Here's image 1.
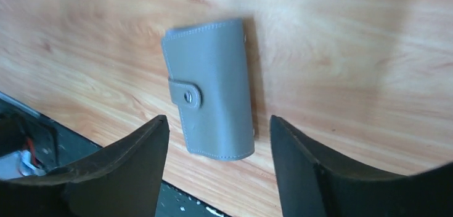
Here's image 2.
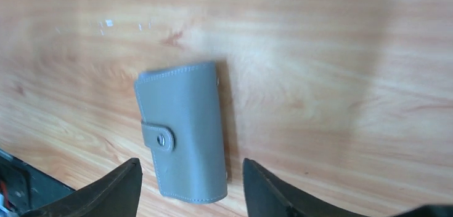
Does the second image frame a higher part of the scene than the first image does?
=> Yes.
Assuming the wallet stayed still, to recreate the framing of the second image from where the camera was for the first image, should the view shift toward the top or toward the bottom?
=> Toward the top.
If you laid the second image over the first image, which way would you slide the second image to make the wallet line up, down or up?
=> Up.
